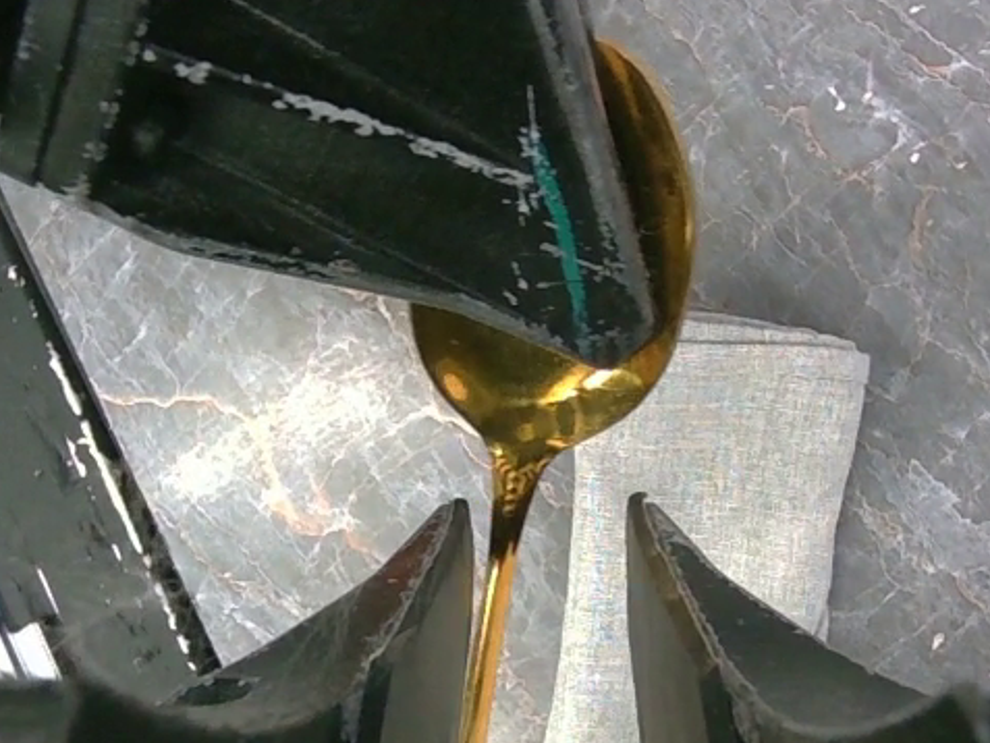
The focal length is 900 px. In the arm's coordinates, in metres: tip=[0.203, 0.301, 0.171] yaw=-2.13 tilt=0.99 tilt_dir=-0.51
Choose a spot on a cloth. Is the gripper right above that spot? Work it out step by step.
Cloth: at (735, 443)
Spot straight below the gripper: (587, 517)
Offset right in the picture ≈ 0.047 m
Offset up in the picture ≈ 0.023 m
Picture right, in the arm's axes = (cos(yaw), sin(yaw)) = (cos(-2.13), sin(-2.13)) = (-0.531, -0.848)
Picture up, in the arm's axes = (-sin(yaw), cos(yaw)) = (0.848, -0.531)
Move = offset right × picture right + offset up × picture up = 0.047 × (-0.531, -0.848) + 0.023 × (0.848, -0.531) = (-0.005, -0.052) m
Goal = tip + move = (0.203, 0.301) + (-0.005, -0.052) = (0.198, 0.249) m
Length of the move = √((-0.005)² + (-0.052)²) = 0.052 m
Lined up (within 0.02 m)? 0.052 ≥ 0.02, so no
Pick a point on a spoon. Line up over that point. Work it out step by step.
Spoon: at (534, 397)
Spot straight below the gripper: (587, 517)
Offset right in the picture ≈ -0.001 m
Offset up in the picture ≈ 0.021 m
Picture right, in the arm's axes = (cos(yaw), sin(yaw)) = (cos(-2.13), sin(-2.13)) = (-0.531, -0.848)
Picture up, in the arm's axes = (-sin(yaw), cos(yaw)) = (0.848, -0.531)
Move = offset right × picture right + offset up × picture up = -0.001 × (-0.531, -0.848) + 0.021 × (0.848, -0.531) = (0.018, -0.010) m
Goal = tip + move = (0.203, 0.301) + (0.018, -0.010) = (0.221, 0.291) m
Length of the move = √(0.018² + (-0.010)²) = 0.021 m
Lined up before moving (within 0.02 m)? 0.021 ≥ 0.02, so no
